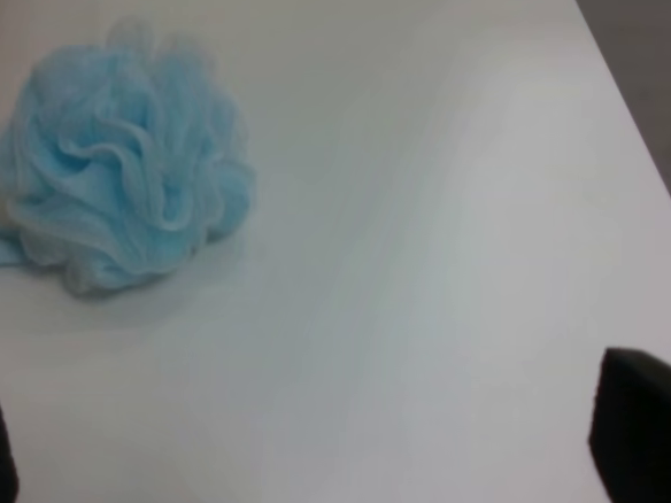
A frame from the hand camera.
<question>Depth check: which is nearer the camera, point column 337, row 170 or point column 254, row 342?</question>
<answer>point column 254, row 342</answer>
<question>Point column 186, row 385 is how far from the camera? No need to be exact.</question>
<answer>about 303 mm</answer>
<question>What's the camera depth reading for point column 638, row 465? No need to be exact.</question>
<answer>about 108 mm</answer>
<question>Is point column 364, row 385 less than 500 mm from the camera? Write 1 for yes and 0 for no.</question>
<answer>1</answer>
